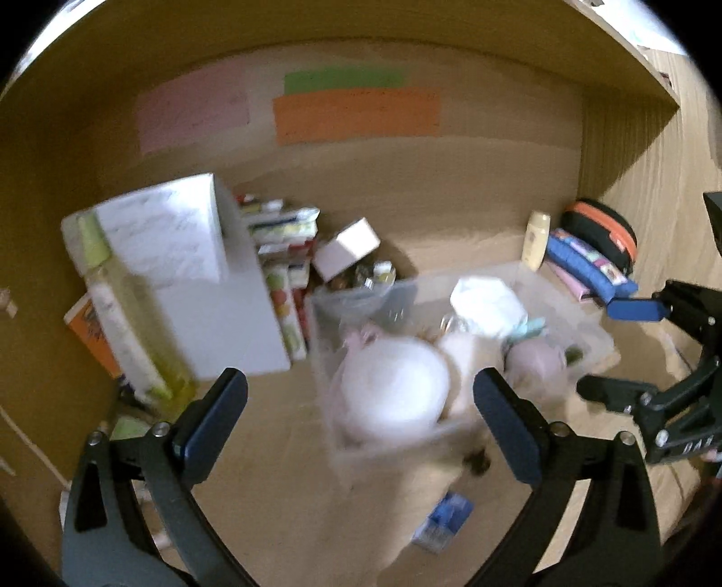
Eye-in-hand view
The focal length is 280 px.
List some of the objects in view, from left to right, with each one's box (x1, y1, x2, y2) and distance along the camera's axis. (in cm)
white paper sheet: [95, 174, 228, 287], 15.1 cm
orange paper note: [273, 88, 441, 145], 27.5 cm
clear plastic bin: [306, 263, 616, 482], 29.7 cm
white box: [313, 218, 380, 282], 29.0 cm
white round object: [340, 337, 449, 442], 15.2 cm
white round object: [436, 331, 504, 418], 19.6 cm
pink round object: [506, 338, 566, 385], 19.0 cm
cream bottle: [522, 211, 551, 271], 37.5 cm

